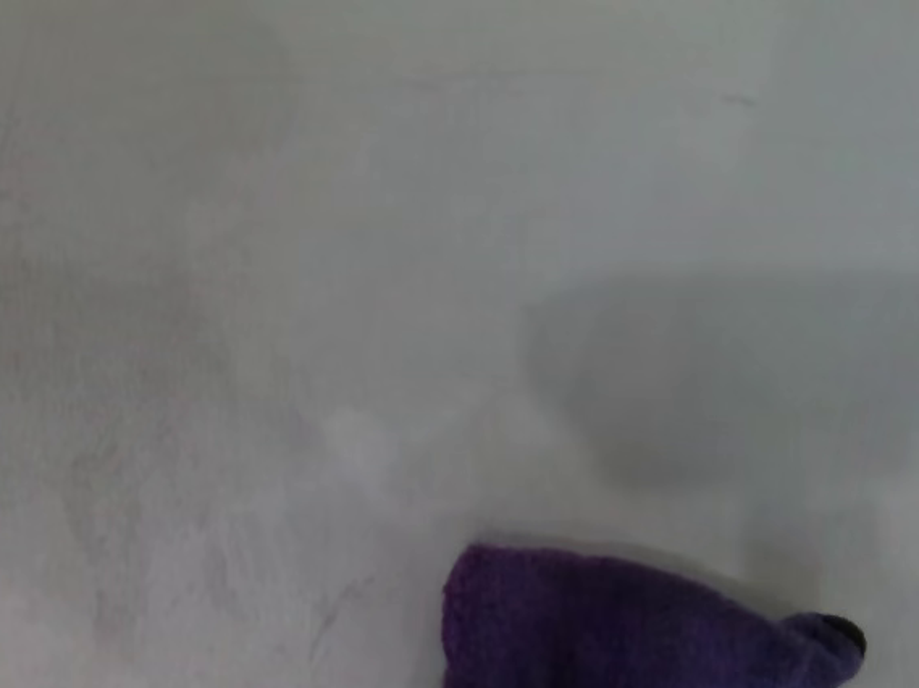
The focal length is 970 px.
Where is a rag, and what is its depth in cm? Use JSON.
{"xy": [629, 669], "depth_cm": 18.7}
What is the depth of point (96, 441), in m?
0.207
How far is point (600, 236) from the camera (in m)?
0.233
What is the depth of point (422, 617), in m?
0.205
